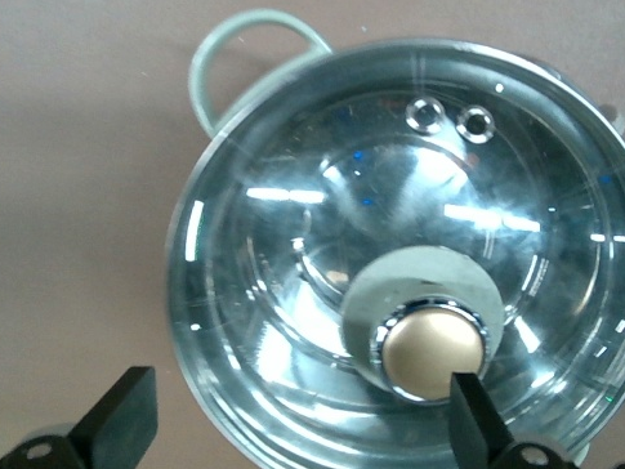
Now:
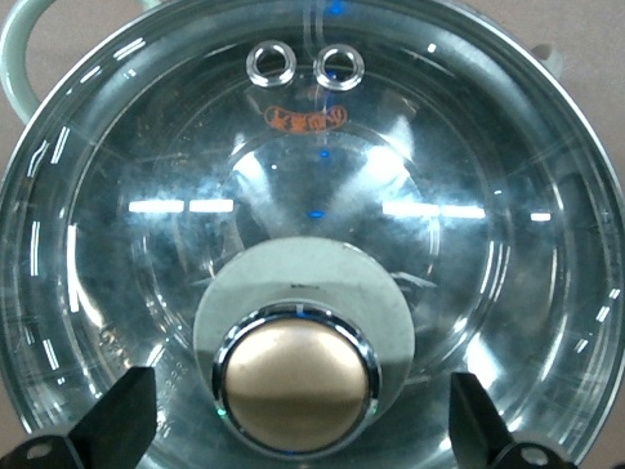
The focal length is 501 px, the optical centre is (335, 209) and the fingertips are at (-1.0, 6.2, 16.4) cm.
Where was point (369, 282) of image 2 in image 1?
[479, 285]
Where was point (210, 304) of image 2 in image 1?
[361, 289]
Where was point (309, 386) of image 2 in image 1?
[446, 356]
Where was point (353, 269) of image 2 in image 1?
[468, 274]
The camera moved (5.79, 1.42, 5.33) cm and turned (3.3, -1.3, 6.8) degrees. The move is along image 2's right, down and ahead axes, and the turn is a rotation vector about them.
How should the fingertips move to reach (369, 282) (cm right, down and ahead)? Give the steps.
In image 1: (479, 285)
Lens distortion: small
Corrected for the turn = (479, 285) rotated by (-3.3, 1.3, -6.8) degrees = (503, 297)
Parallax in x = 503 − 369 = 134 px
Pixels from centre = 503 − 335 = 168 px
Depth = (focal length × move right − pixels from centre × move ahead) / parallax = (501 × 5.79 − 168 × 5.33) / 134 = (2900.79 − 895.44) / 134 = 2005.35 / 134 = 15.0 cm
Right of the camera = (x − centre x) × depth / focal length = (369 − 335) × 15.0 / 501 = 1.0 cm
Down from the camera = (y − centre y) × depth / focal length = (282 − 209) × 15.0 / 501 = 2.2 cm
Offset = (right, down, depth) − fingertips = (1.0, 2.2, 15.0) − (-1.0, 6.2, 16.4) = (2.0, -4.0, -1.4) cm
Between the fingers? no
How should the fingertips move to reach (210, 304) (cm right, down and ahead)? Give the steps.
In image 1: (361, 289)
Lens distortion: small
Corrected for the turn = (361, 289) rotated by (-3.3, 1.3, -6.8) degrees = (384, 315)
Parallax in x = 384 − 210 = 174 px
Pixels from centre = 384 − 335 = 49 px
Depth = (focal length × move right − pixels from centre × move ahead) / parallax = (501 × 5.79 − 49 × 5.33) / 174 = (2900.79 − 261.17) / 174 = 2639.62 / 174 = 15.2 cm
Right of the camera = (x − centre x) × depth / focal length = (210 − 335) × 15.2 / 501 = -3.8 cm
Down from the camera = (y − centre y) × depth / focal length = (304 − 209) × 15.2 / 501 = 2.9 cm
Offset = (right, down, depth) − fingertips = (-3.8, 2.9, 15.2) − (-1.0, 6.2, 16.4) = (-2.8, -3.3, -1.2) cm
Between the fingers? no
